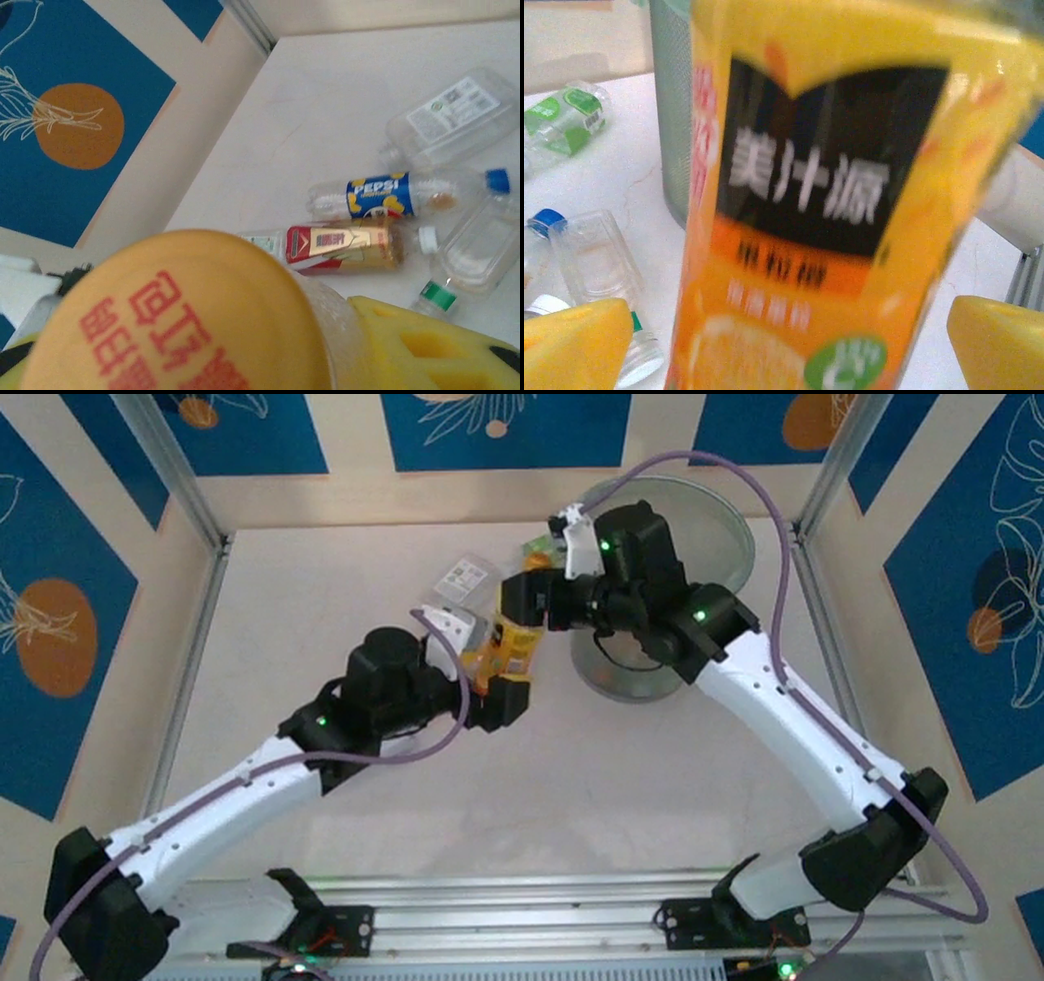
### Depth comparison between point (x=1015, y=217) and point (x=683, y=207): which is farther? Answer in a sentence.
Point (x=1015, y=217) lies farther out.

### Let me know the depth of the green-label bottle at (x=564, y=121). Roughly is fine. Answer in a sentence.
That's 395 mm.

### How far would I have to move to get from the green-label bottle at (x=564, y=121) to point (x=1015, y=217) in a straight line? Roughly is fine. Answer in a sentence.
They're about 769 mm apart.

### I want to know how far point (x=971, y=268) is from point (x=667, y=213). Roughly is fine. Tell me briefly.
Best guess: 466 mm.

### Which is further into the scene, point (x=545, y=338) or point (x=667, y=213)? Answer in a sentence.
Point (x=667, y=213) is farther.

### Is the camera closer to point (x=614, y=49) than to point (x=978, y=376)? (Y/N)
N

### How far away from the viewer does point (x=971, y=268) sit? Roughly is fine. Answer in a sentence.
It's 501 mm away.

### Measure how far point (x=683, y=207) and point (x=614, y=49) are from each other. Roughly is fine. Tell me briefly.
About 348 mm.

